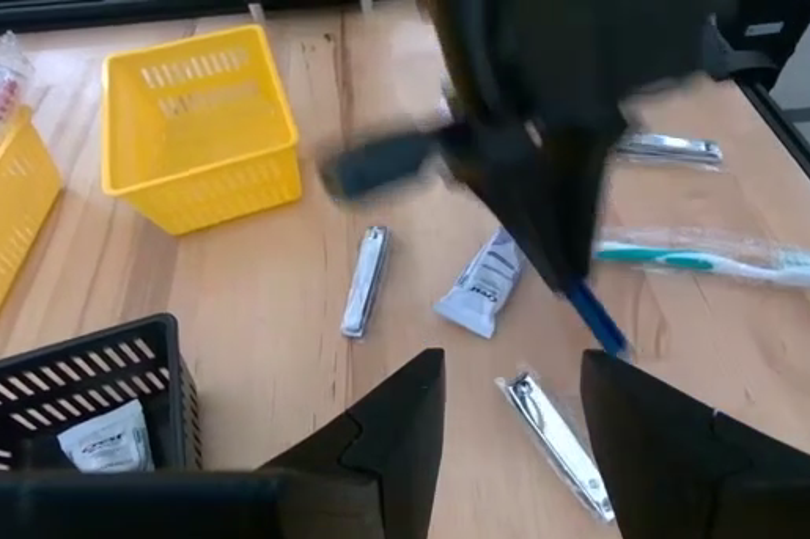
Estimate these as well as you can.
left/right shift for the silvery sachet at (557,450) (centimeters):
3 to the right
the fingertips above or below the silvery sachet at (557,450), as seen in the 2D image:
above
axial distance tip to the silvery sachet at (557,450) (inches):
4
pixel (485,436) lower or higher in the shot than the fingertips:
lower
